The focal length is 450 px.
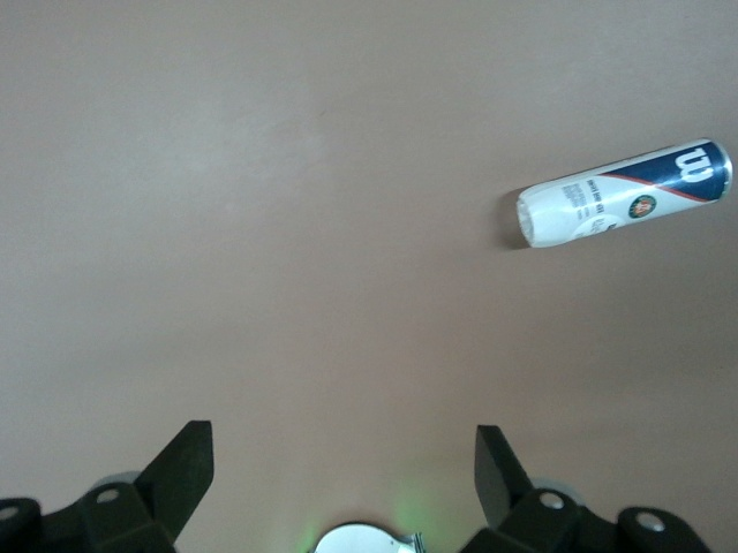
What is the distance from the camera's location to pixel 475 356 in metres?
0.626

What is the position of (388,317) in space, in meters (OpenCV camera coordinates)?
(0.021, 0.049, 0.614)

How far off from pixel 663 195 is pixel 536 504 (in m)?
0.495

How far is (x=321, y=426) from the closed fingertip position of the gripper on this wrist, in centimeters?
53.2

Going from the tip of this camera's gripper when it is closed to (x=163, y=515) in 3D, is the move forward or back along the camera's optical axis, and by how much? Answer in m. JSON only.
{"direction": "back", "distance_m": 0.046}

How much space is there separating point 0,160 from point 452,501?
2.621 feet

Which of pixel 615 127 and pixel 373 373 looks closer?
pixel 615 127

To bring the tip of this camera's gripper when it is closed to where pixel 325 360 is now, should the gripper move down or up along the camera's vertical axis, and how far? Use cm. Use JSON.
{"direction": "down", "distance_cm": 5.0}

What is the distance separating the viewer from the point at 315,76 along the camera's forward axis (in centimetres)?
53.1

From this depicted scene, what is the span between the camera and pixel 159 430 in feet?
2.240

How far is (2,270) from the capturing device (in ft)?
2.031

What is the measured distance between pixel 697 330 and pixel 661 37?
37.4 centimetres

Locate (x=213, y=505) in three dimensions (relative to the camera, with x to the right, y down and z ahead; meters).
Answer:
(-0.258, 0.363, 0.720)

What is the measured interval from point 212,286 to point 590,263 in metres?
0.507

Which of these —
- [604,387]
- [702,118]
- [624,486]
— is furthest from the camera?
[624,486]

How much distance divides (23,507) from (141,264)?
22.33 inches

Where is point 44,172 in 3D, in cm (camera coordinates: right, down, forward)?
(-42.8, -14.3, 57.8)

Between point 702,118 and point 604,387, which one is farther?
point 604,387

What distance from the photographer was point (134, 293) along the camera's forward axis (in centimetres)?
62.0

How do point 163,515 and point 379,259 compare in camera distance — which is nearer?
point 163,515

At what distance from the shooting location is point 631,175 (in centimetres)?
48.8

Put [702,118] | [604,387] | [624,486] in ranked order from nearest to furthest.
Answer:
[702,118], [604,387], [624,486]

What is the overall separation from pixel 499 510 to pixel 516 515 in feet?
0.075

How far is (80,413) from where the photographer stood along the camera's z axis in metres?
0.681

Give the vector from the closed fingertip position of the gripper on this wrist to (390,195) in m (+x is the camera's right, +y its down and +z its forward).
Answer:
(0.033, -0.172, 0.403)

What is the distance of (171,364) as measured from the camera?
65.0 cm

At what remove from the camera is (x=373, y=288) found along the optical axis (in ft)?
1.980
